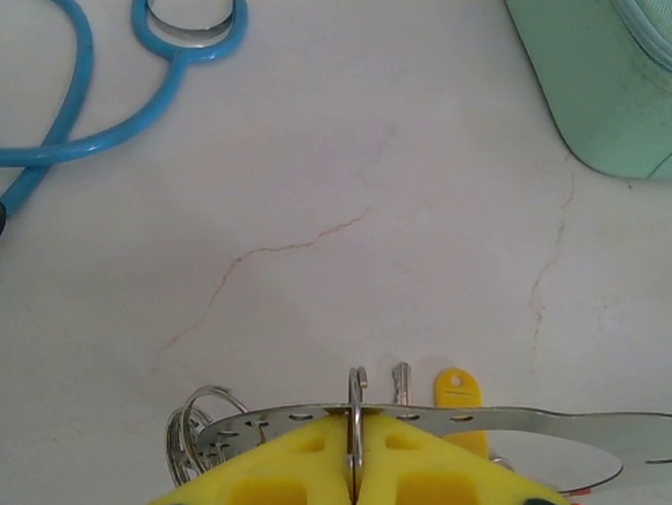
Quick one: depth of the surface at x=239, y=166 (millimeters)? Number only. 282
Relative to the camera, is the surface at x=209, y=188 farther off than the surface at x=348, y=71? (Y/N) N
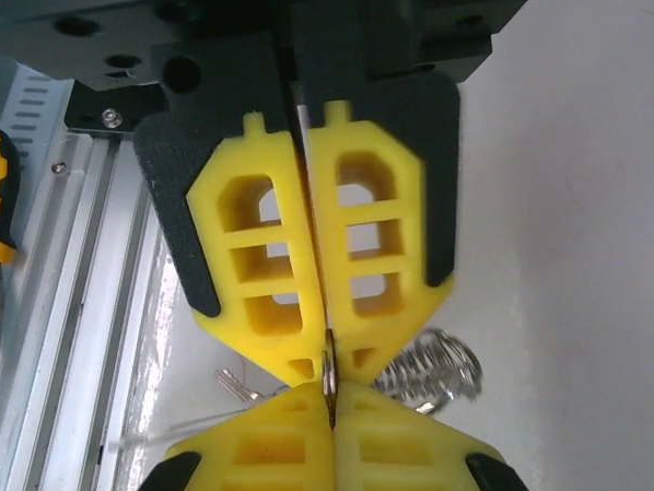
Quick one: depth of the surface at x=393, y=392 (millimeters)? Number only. 264
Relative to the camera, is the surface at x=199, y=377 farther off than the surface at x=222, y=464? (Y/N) Y
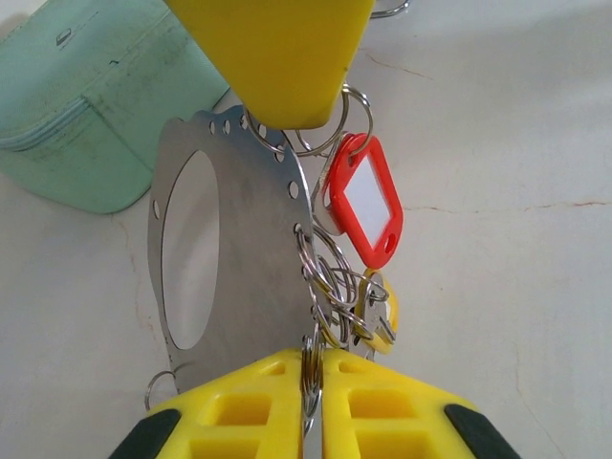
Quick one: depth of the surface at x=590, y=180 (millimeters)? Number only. 200
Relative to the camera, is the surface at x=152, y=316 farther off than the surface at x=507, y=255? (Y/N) Y
